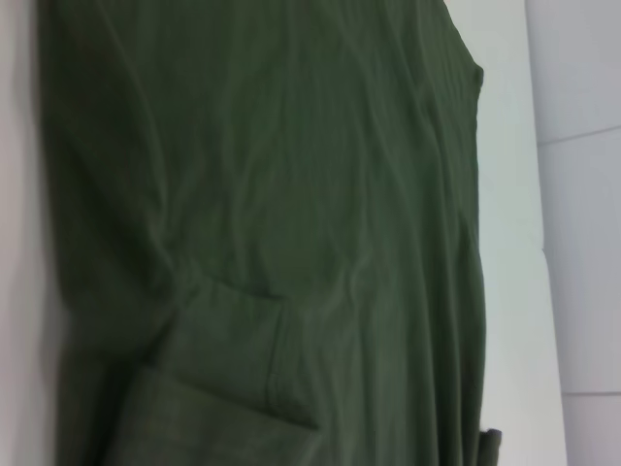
Prompt: For the log: distance between the surface at [426, 83] and the sleeve seen at [232, 358]? In inches, please.
Response: 13.2

Prompt: Camera distance of the sleeve seen at [232, 358]? In inches, please.
Response: 9.6

Prompt: distance from camera to the surface at [75, 72]? In inches, please.
Response: 7.9

Prompt: how far between the surface at [552, 178] and the surface at [75, 72]
In inches, please.
Response: 32.2

Prompt: Camera-wise, the surface at [35, 257] or the surface at [426, 83], which is closer?
Response: surface at [35, 257]

Prompt: What is the depth value of the surface at [552, 178]? In inches, please.
Response: 34.9

